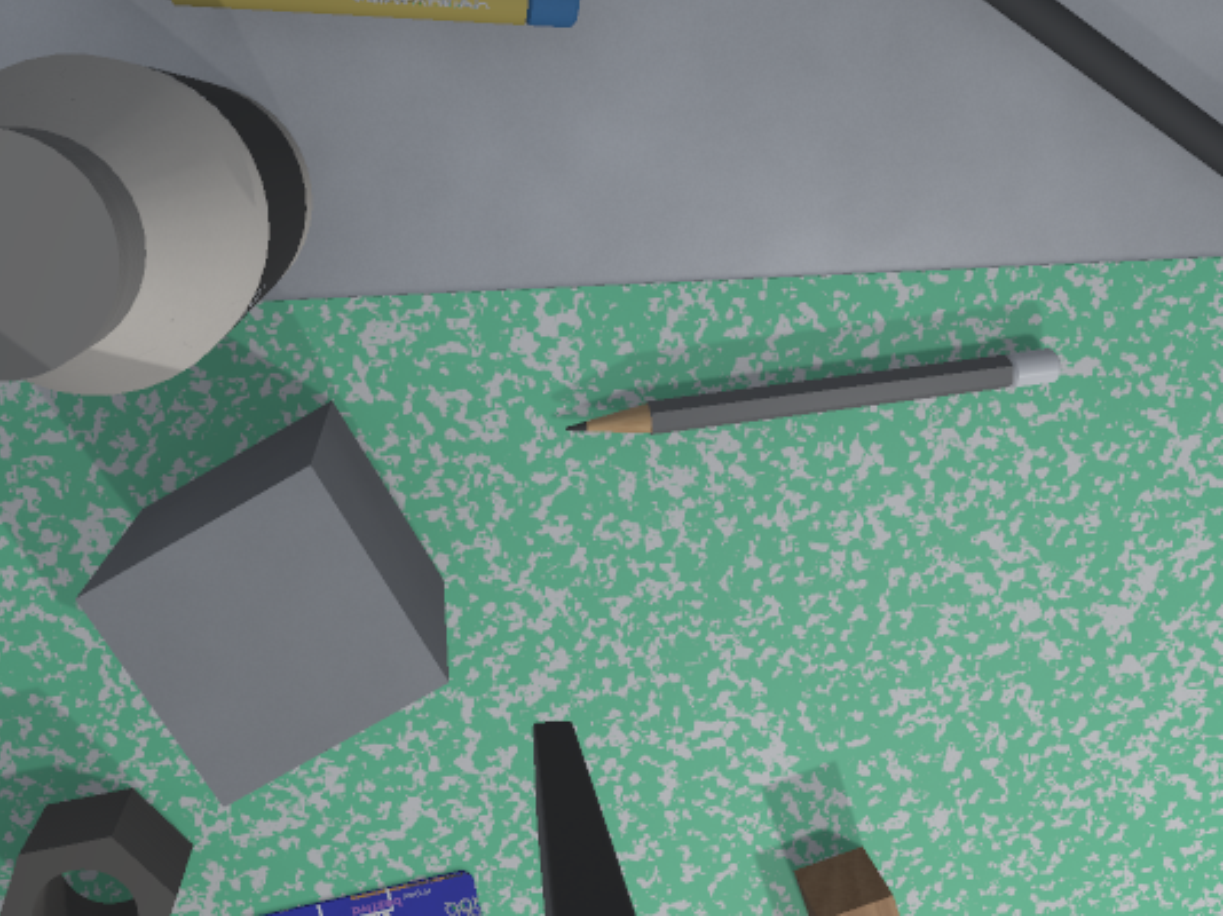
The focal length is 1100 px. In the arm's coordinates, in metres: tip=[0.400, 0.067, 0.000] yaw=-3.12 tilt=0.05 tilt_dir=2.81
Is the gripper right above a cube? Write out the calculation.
Cube: pixel (273, 605)
Going straight down, the gripper lands at: (266, 594)
Error right in the image ≈ 0.001 m
Error up in the image ≈ -0.003 m
Image right, in the arm's axes = (cos(yaw), sin(yaw)) = (cos(-3.12), sin(-3.12)) = (-1.000, -0.022)
Image up, in the arm's axes = (-sin(yaw), cos(yaw)) = (0.022, -1.000)
Move = error right × image right + error up × image up = 0.001 × (-1.000, -0.022) + (-0.003) × (0.022, -1.000) = (-0.001, 0.003) m
Target = tip + move = (0.400, 0.067) + (-0.001, 0.003) = (0.399, 0.070) m
Distance to move = √((-0.001)² + 0.003²) = 0.003 m
Lined up (within 0.02 m)? 0.003 < 0.02, so yes
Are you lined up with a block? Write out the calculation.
Block: pixel (846, 887)
Going straight down, the gripper lands at: (266, 594)
Error right in the image ≈ 0.134 m
Error up in the image ≈ -0.110 m
Image right, in the arm's axes = (cos(yaw), sin(yaw)) = (cos(-3.12), sin(-3.12)) = (-1.000, -0.022)
Image up, in the arm's axes = (-sin(yaw), cos(yaw)) = (0.022, -1.000)
Move = error right × image right + error up × image up = 0.134 × (-1.000, -0.022) + (-0.110) × (0.022, -1.000) = (-0.136, 0.107) m
Target = tip + move = (0.400, 0.067) + (-0.136, 0.107) = (0.264, 0.174) m
Distance to move = √((-0.136)² + 0.107²) = 0.173 m
Lined up (within 0.02 m)? 0.173 ≥ 0.02, so no
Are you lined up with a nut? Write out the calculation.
Nut: pixel (101, 843)
Going straight down, the gripper lands at: (266, 594)
Error right in the image ≈ -0.050 m
Error up in the image ≈ -0.074 m
Image right, in the arm's axes = (cos(yaw), sin(yaw)) = (cos(-3.12), sin(-3.12)) = (-1.000, -0.022)
Image up, in the arm's axes = (-sin(yaw), cos(yaw)) = (0.022, -1.000)
Move = error right × image right + error up × image up = -0.050 × (-1.000, -0.022) + (-0.074) × (0.022, -1.000) = (0.048, 0.075) m
Target = tip + move = (0.400, 0.067) + (0.048, 0.075) = (0.448, 0.142) m
Distance to move = √(0.048² + 0.075²) = 0.089 m
Lined up (within 0.02 m)? 0.089 ≥ 0.02, so no
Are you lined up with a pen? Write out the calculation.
Pen: pixel (1036, 12)
Going straight down, the gripper lands at: (266, 594)
Error right in the image ≈ 0.174 m
Error up in the image ≈ 0.107 m
Image right, in the arm's axes = (cos(yaw), sin(yaw)) = (cos(-3.12), sin(-3.12)) = (-1.000, -0.022)
Image up, in the arm's axes = (-sin(yaw), cos(yaw)) = (0.022, -1.000)
Move = error right × image right + error up × image up = 0.174 × (-1.000, -0.022) + 0.107 × (0.022, -1.000) = (-0.172, -0.111) m
Target = tip + move = (0.400, 0.067) + (-0.172, -0.111) = (0.228, -0.044) m
Distance to move = √((-0.172)² + (-0.111)²) = 0.205 m
Lined up (within 0.02 m)? 0.205 ≥ 0.02, so no
